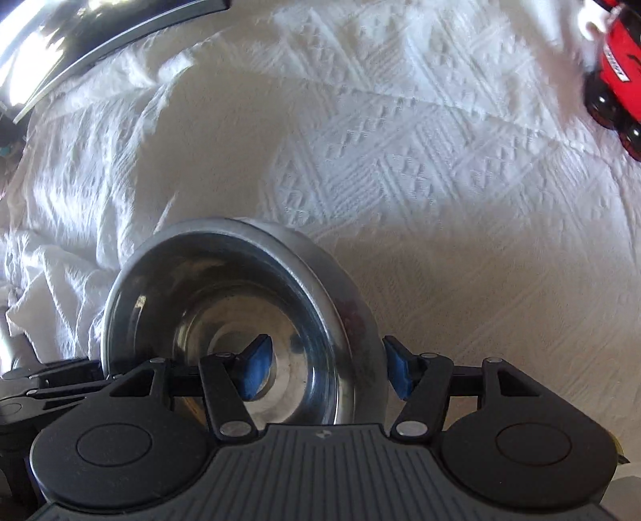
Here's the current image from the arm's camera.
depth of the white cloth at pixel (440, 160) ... 7.3 inches
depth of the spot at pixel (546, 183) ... 6.4 inches
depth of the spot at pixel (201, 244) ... 5.1 inches
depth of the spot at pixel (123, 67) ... 7.8 inches
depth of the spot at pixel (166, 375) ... 2.9 inches
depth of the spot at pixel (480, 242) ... 6.8 inches
